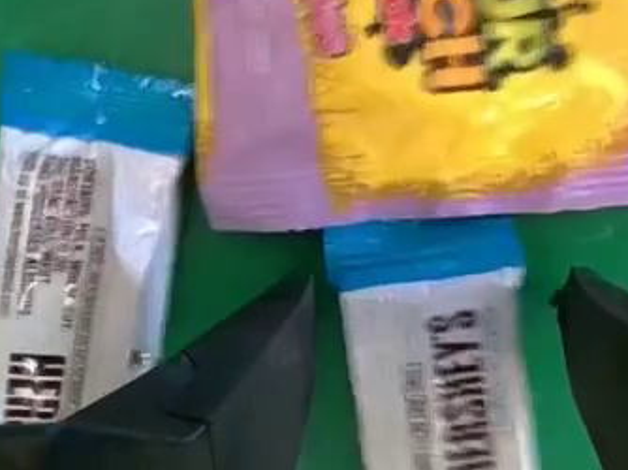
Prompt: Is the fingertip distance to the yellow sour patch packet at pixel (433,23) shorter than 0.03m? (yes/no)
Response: no

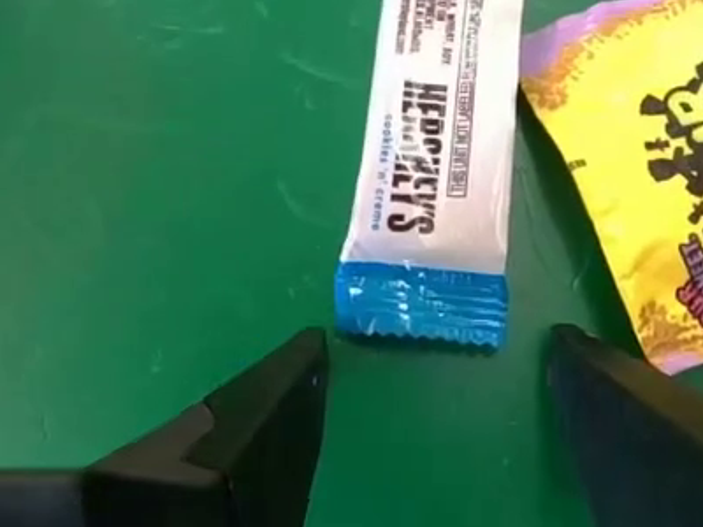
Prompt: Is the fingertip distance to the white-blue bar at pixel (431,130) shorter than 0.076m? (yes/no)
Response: yes

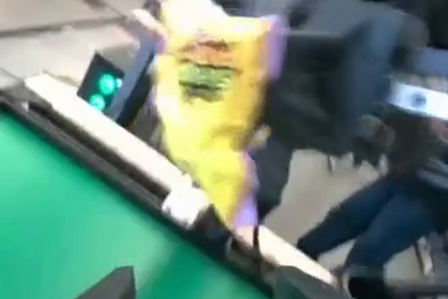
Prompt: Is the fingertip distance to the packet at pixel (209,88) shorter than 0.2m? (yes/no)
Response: yes

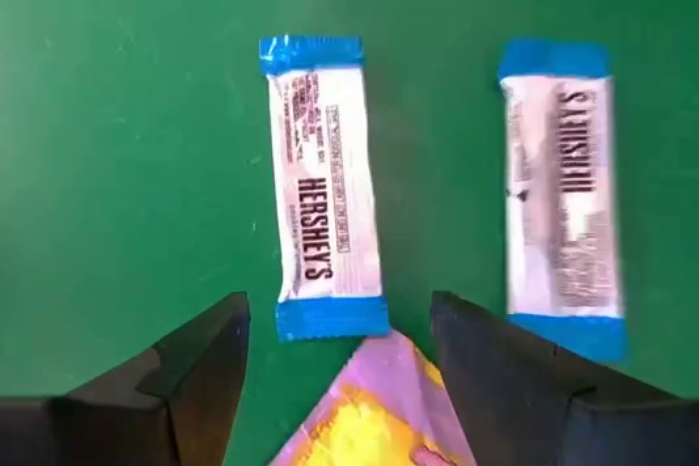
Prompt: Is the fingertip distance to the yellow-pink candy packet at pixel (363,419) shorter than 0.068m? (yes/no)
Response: yes

